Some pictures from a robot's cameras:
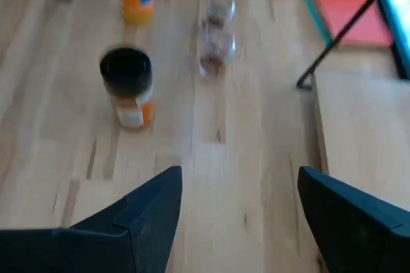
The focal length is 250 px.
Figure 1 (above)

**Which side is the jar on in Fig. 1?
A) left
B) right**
A)

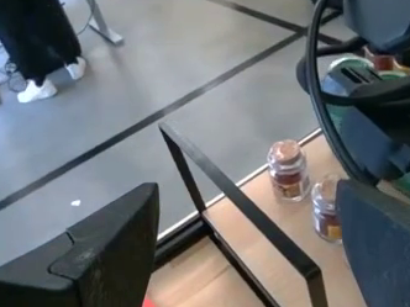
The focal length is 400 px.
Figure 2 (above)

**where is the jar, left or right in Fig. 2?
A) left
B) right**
B)

